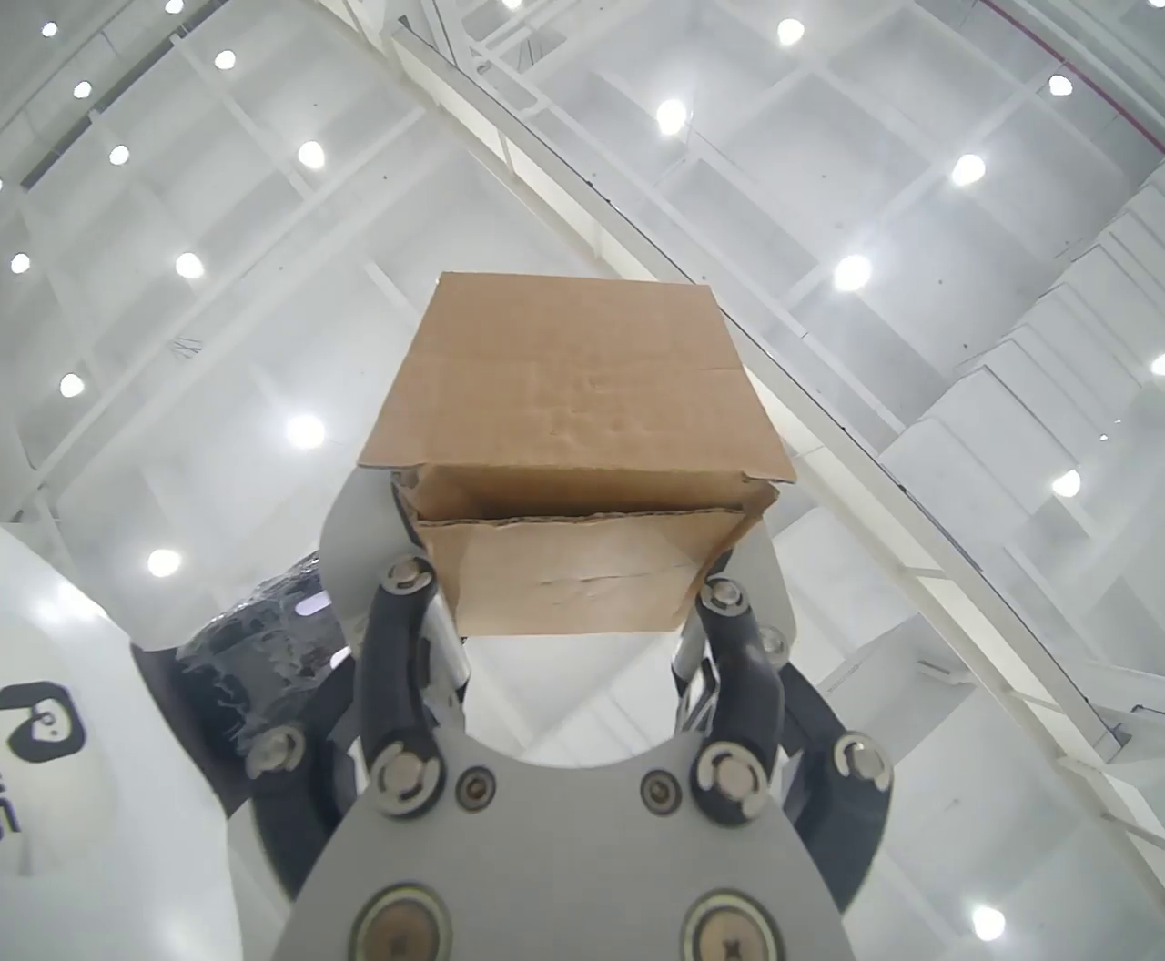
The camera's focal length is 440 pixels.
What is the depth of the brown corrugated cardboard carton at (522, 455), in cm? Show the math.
True size ≈ 8.3 cm
Edge pixels: (363, 451), (789, 462)
Size in the image = √((789 − 363)² + (462 − 451)²) = 426 px
Distance from the camera = focal length × true size / size in the image = 440 × 8.3 / 426 = 8.6 cm
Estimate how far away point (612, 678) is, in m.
3.036
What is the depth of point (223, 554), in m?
3.546
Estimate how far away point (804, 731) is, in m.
0.078
